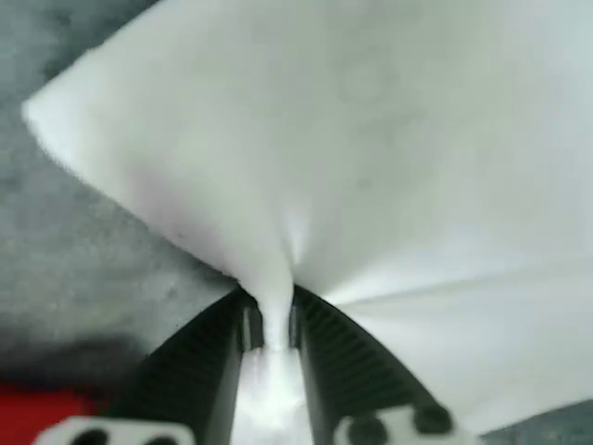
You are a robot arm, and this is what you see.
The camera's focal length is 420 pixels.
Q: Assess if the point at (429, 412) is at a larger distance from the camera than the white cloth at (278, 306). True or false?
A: False.
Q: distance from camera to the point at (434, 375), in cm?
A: 19.3 centimeters.
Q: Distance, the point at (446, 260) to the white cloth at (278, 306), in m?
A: 0.070 meters.
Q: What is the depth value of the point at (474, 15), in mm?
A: 108 millimeters.
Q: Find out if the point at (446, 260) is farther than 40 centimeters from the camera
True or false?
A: False.
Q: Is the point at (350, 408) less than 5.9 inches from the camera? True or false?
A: True.
